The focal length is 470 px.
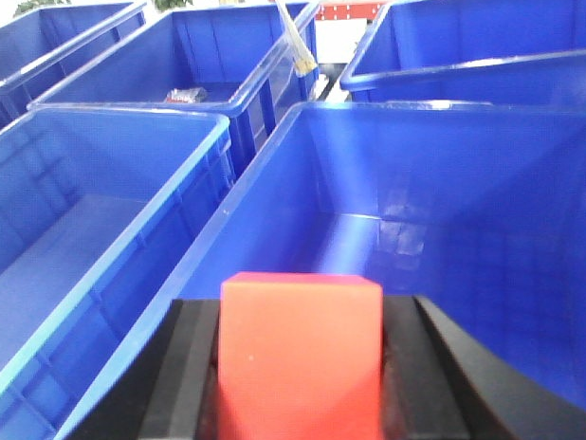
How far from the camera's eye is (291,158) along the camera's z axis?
1.823 feet

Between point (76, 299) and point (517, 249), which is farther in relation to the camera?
point (517, 249)

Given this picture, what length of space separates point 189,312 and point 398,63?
0.904m

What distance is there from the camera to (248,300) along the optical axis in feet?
0.320

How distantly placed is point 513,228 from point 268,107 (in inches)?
14.97

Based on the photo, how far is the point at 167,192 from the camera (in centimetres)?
47.5

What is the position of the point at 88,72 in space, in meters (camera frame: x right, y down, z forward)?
(-0.355, -0.257, 0.812)

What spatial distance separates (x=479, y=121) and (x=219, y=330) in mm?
490

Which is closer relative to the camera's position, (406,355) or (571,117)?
(406,355)

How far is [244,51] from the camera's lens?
3.356ft

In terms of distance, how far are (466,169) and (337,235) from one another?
0.184 meters

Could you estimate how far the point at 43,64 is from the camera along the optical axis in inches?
34.33

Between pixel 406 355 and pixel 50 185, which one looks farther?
pixel 50 185

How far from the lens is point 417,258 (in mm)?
581

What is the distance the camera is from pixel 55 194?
721mm

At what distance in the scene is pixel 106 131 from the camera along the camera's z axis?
661 mm

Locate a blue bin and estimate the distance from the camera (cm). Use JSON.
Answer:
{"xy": [466, 208], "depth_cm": 58.9}

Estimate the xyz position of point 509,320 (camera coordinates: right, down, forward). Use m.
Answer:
(0.227, 0.106, 0.498)
